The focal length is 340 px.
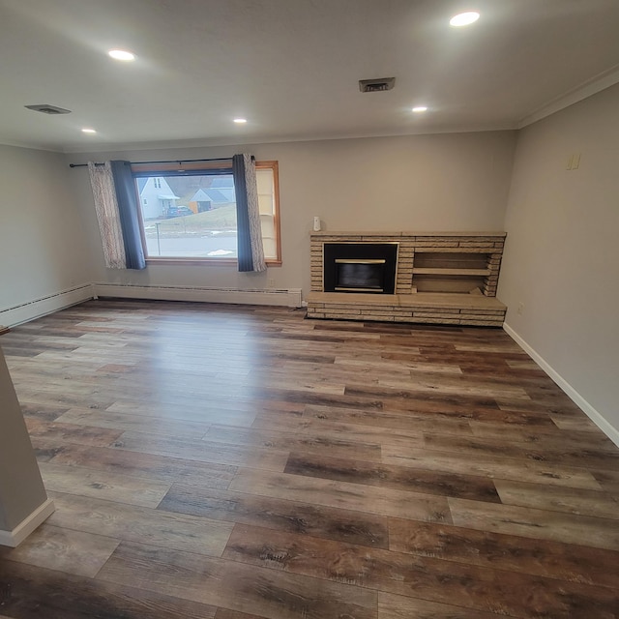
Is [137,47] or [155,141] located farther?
[155,141]

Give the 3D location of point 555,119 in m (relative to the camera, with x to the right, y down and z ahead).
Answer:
(2.28, -1.76, 3.11)

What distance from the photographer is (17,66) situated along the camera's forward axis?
2033 millimetres

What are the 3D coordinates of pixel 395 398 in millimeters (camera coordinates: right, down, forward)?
(690, 721, 2705)

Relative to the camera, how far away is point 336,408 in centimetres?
260

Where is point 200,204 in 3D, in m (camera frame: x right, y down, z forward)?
(-1.67, -1.61, 5.15)

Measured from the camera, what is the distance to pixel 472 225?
4383 mm

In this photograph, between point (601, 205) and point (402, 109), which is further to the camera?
point (402, 109)

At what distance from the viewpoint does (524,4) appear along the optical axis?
1.44 m

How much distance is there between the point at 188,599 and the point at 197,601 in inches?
1.6

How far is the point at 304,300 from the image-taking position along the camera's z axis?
506cm

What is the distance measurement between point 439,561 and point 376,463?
24.1 inches

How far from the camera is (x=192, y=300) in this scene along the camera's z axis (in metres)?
5.40

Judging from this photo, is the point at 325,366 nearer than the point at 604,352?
No

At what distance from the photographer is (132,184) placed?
507cm

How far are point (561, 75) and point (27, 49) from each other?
3.35 metres

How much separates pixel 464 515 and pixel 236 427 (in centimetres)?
150

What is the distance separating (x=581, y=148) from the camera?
2699 mm

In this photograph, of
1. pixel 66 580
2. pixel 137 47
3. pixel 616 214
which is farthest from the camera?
pixel 616 214

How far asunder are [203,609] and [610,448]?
251 cm

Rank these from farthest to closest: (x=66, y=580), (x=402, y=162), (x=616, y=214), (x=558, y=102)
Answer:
(x=402, y=162) → (x=558, y=102) → (x=616, y=214) → (x=66, y=580)

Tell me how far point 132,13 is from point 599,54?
8.46ft

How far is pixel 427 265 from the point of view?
4602mm
